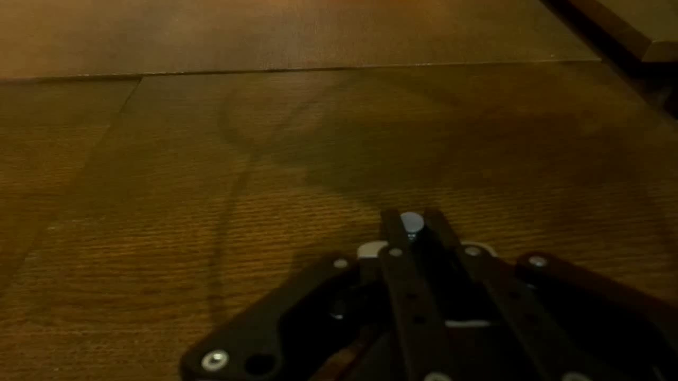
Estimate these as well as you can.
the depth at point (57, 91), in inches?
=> Roughly 11.1 inches.
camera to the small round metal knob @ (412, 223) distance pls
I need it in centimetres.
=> Roughly 15.8 centimetres.
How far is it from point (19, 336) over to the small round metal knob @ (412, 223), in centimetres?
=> Roughly 16.4 centimetres.
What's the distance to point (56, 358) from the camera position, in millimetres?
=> Roughly 150 millimetres.
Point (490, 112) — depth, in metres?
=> Roughly 0.255 metres.
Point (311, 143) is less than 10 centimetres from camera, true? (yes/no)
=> No.
